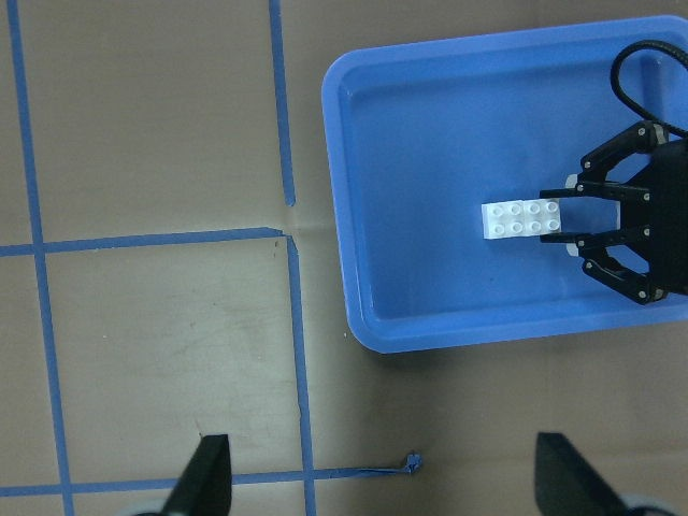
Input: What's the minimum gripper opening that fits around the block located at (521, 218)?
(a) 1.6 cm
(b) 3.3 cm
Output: (b)
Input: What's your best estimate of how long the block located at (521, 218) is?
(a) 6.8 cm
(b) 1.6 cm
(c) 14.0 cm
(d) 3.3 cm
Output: (a)
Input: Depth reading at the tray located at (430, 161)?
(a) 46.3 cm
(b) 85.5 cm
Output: (a)
